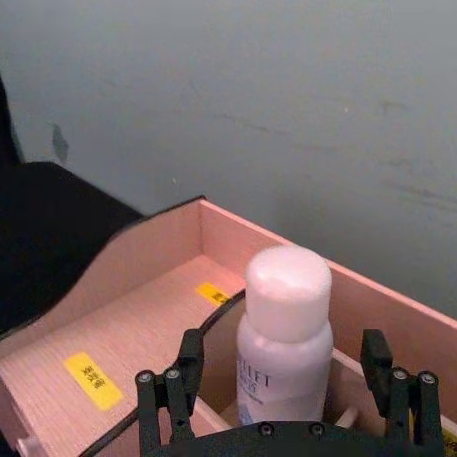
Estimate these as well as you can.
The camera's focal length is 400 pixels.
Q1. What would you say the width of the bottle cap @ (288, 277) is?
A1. Around 3.3 cm.

